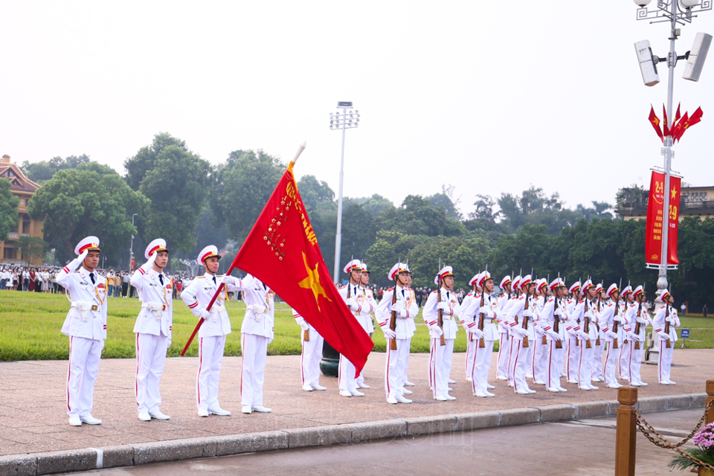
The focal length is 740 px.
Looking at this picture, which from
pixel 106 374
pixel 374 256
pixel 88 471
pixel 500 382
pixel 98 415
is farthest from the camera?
pixel 374 256

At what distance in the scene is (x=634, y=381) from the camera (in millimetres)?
15977

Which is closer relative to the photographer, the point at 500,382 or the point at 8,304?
the point at 500,382

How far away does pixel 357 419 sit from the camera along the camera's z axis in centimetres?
915

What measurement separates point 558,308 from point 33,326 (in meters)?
12.5

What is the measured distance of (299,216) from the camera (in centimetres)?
880

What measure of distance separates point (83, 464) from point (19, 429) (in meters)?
1.23

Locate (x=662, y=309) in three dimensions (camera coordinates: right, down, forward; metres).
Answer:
(6.73, 1.57, 16.39)

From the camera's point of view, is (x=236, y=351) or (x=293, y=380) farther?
(x=236, y=351)

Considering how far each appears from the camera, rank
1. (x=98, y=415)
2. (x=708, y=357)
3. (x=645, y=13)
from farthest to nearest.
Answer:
(x=708, y=357) → (x=645, y=13) → (x=98, y=415)

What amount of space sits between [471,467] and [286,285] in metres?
2.82

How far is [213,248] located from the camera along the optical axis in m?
9.32

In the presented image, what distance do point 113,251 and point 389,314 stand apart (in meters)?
59.0

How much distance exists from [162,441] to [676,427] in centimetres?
766

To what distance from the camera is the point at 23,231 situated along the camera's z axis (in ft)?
225

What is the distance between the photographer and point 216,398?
8.91 m

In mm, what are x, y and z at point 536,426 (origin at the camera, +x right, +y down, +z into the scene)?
(2526, 2652, 10461)

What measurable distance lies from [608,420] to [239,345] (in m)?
9.03

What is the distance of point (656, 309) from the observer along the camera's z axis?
1770 cm

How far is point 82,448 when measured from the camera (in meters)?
6.60

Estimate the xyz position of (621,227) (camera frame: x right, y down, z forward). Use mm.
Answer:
(18419, -751, 51812)

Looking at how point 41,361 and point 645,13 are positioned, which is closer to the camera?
point 41,361

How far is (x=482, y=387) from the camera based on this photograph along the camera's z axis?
40.1 ft
